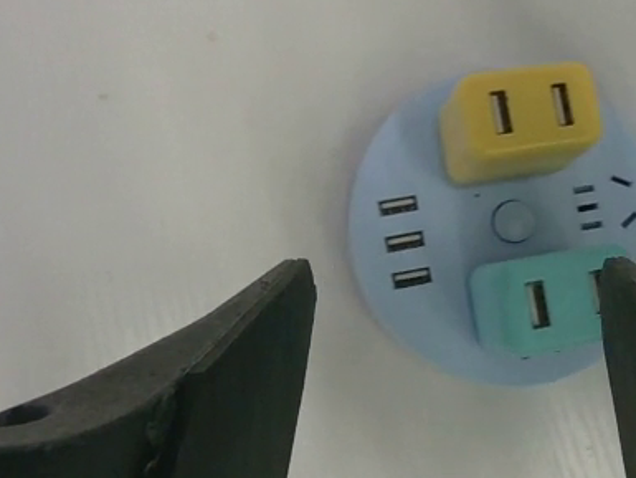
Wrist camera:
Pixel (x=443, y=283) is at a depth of 246 millimetres.
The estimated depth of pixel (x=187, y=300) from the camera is 260 millimetres.
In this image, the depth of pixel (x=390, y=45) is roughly 267 millimetres.
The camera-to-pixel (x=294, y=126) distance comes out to 265 millimetres.
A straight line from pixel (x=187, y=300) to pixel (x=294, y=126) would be 71 millimetres long.
